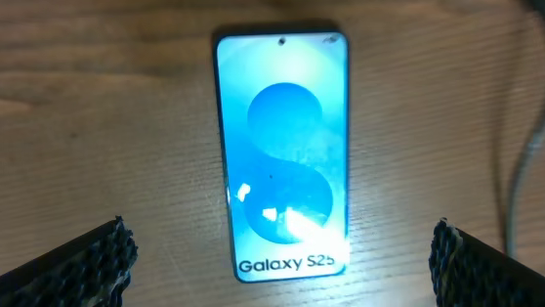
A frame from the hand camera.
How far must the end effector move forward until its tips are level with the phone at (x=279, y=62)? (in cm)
10.6 cm

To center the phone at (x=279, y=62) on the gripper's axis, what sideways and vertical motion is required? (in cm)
0.3 cm left, 2.9 cm up

